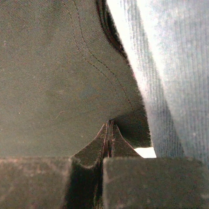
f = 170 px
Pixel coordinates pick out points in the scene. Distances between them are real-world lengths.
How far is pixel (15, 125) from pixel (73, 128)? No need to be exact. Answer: 7 cm
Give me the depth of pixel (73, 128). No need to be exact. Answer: 17 cm
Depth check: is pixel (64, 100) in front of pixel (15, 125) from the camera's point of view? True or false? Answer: true
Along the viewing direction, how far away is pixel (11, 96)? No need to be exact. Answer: 17 cm
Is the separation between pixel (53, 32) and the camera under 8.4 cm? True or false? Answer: false
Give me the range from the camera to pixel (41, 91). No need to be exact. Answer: 16 cm
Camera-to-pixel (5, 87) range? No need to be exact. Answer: 17 cm
